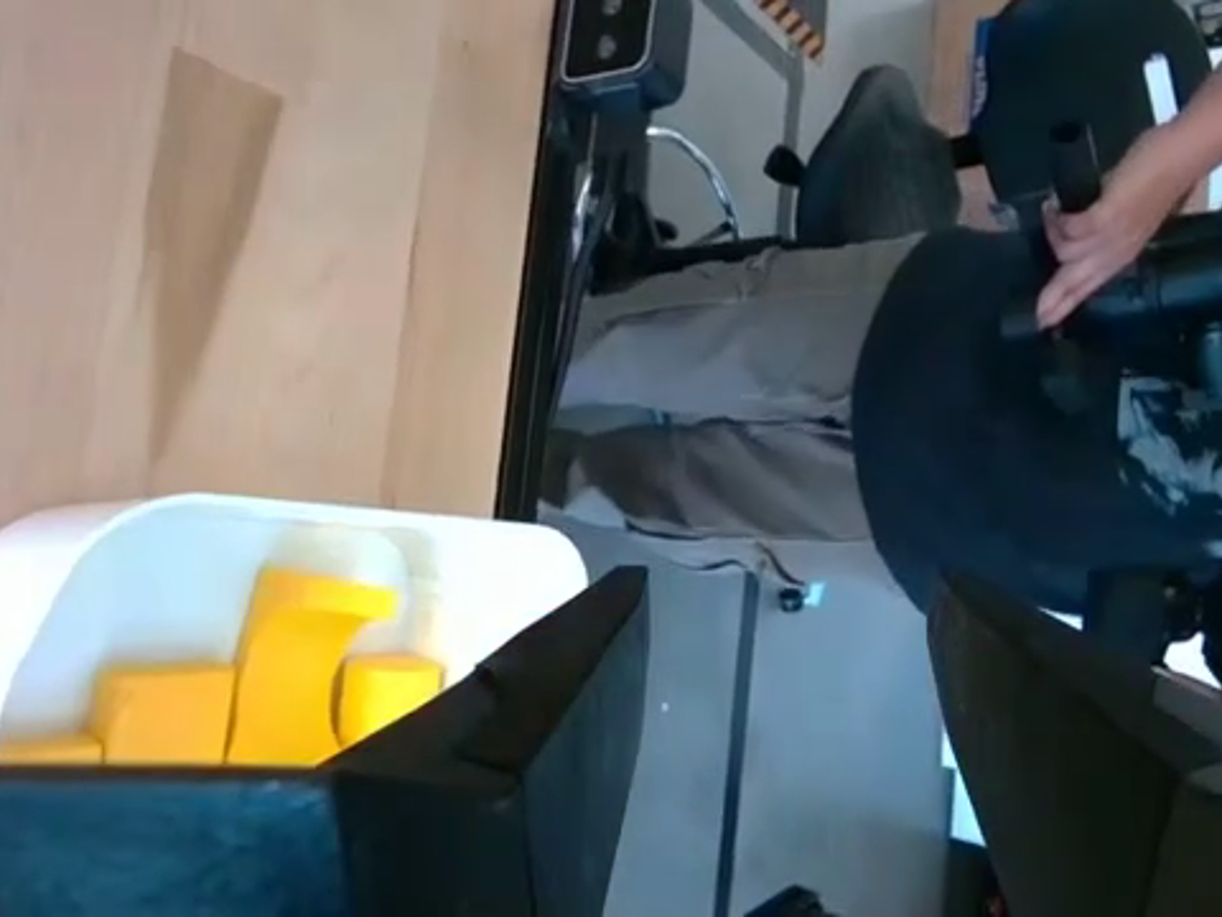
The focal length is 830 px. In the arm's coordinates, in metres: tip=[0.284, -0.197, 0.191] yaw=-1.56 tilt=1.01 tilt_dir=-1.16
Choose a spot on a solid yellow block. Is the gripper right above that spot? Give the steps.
Solid yellow block: pixel (159, 709)
Where the gripper would land: (145, 530)
Error right in the picture ~ 0.000 m
Error up in the picture ~ -0.049 m
Picture right, in the arm's axes = (cos(yaw), sin(yaw)) = (cos(-1.56), sin(-1.56)) = (0.011, -1.000)
Picture up, in the arm's axes = (-sin(yaw), cos(yaw)) = (1.000, 0.011)
Move = error right * picture right + error up * picture up = 0.000 * (0.011, -1.000) + (-0.049) * (1.000, 0.011) = (-0.049, -0.001) m
Target = tip + move = (0.284, -0.197) + (-0.049, -0.001) = (0.235, -0.198) m
Length of the move = sqrt((-0.049)**2 + (-0.001)**2) = 0.049 m
Lined up (within 0.02 m)? 0.049 >= 0.02, so no
